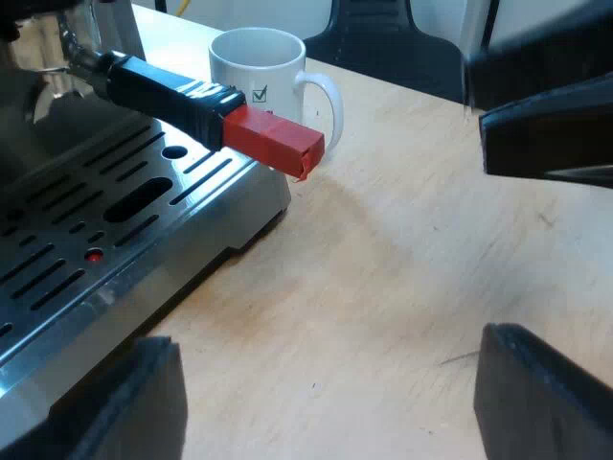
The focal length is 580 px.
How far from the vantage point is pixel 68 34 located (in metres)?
0.311

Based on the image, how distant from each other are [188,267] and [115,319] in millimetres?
61

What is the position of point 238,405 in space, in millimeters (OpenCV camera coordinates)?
(-45, 94, 340)

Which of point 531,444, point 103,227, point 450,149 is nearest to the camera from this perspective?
point 531,444

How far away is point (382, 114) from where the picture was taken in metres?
0.608

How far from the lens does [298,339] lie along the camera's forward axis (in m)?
0.378

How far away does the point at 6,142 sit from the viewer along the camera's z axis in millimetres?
376

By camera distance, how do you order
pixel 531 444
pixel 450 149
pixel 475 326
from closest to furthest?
pixel 531 444, pixel 475 326, pixel 450 149

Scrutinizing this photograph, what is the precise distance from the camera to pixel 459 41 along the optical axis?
4.120 ft

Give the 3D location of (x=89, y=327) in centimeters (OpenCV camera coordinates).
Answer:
(-12.1, 4.5, 31.5)

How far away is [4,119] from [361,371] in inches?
10.83

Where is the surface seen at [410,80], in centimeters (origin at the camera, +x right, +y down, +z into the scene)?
(17.3, -29.7, 105.3)

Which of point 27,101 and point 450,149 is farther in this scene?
point 450,149

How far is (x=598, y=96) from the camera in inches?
7.18

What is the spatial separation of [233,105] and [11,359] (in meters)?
0.166

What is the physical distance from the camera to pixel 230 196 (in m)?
0.401

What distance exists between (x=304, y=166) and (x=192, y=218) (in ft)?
0.455

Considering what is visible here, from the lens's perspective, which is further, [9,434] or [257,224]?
[257,224]

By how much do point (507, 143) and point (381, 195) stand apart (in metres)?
0.303

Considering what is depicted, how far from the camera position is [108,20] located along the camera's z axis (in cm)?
41.5

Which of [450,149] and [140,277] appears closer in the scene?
[140,277]

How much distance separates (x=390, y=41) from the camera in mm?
1163

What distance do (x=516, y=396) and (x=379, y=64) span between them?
1.059 m
